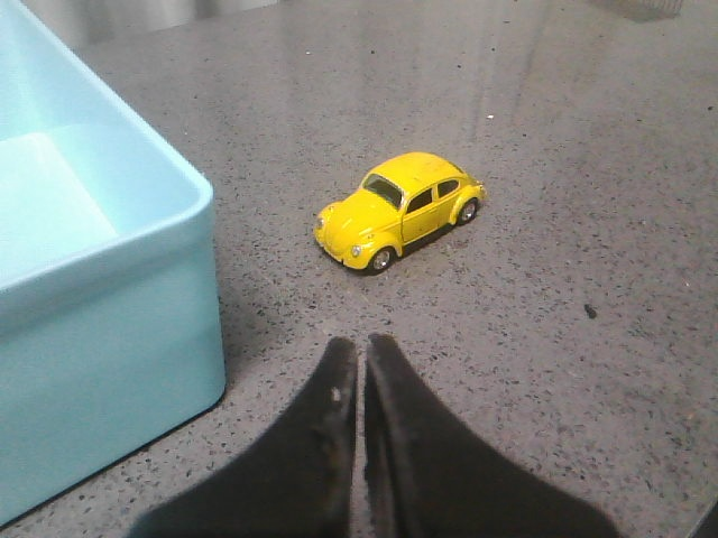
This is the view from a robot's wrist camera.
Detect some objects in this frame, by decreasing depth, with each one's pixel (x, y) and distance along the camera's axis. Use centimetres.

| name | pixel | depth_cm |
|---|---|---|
| yellow toy car | [405, 198] | 29.6 |
| light blue plastic bin | [110, 335] | 17.4 |

